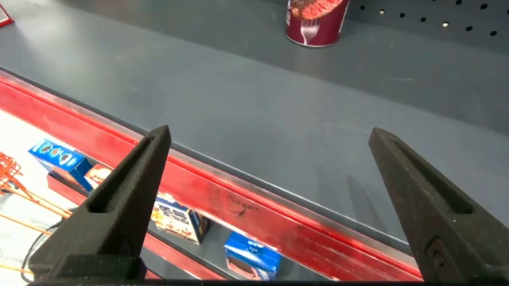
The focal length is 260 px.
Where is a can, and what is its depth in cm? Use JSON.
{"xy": [315, 16], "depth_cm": 26.1}
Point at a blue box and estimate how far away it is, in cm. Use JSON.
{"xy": [253, 260], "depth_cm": 46.4}
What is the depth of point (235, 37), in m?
0.29
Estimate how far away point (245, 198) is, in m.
0.18
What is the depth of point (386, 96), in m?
0.23
